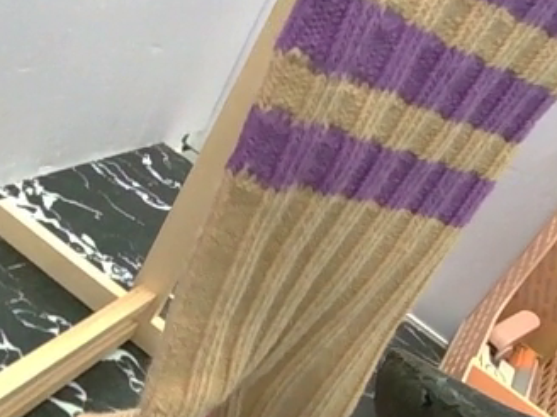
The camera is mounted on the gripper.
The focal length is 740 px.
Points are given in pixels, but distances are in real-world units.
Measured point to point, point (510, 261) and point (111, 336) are 17.8 inches apart.
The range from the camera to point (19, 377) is 14.3 inches.
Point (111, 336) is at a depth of 18.3 inches.
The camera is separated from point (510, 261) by 30.1 inches.
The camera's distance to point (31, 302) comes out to 19.0 inches.
